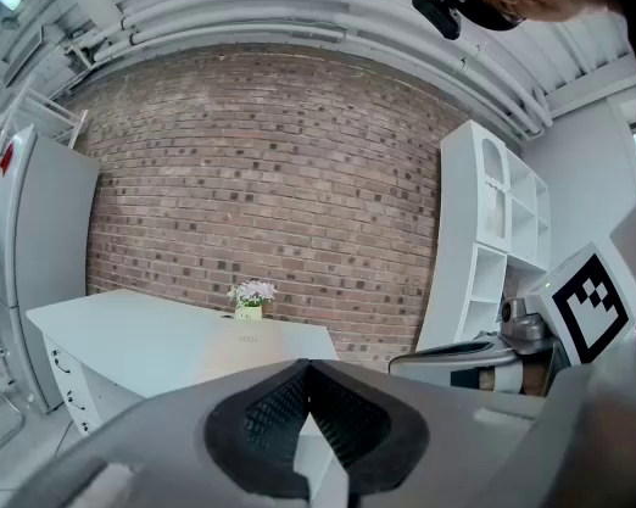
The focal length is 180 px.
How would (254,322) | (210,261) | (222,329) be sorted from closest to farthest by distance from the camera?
(222,329) → (254,322) → (210,261)

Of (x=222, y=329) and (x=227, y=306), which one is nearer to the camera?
(x=222, y=329)

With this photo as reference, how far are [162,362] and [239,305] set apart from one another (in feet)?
1.22

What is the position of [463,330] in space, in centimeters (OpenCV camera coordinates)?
(71.3, 35.3, 72.3)

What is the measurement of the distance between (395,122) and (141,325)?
1629 millimetres

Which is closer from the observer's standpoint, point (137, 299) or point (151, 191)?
point (137, 299)

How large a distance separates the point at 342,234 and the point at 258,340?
0.63 m

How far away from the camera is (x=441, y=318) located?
807 millimetres

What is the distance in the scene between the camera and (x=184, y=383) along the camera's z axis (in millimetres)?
297

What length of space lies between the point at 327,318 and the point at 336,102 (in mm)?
1222

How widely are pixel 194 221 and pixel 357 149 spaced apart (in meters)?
0.94

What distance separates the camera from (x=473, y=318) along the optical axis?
0.74 m

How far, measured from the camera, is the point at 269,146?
2.863 ft

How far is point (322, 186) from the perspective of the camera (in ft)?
2.98

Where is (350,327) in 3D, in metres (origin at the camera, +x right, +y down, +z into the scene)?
(0.176, 0.386, 0.923)

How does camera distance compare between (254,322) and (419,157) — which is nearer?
(254,322)

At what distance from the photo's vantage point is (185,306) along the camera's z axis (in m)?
0.76

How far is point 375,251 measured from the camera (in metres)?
0.95

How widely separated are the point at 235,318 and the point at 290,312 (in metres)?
0.27

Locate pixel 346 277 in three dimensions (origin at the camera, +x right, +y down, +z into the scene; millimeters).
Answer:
(146, 116, 922)

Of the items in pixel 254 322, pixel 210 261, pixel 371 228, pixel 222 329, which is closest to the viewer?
pixel 222 329

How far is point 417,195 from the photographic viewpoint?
0.99 metres

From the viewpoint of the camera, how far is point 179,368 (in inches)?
13.38
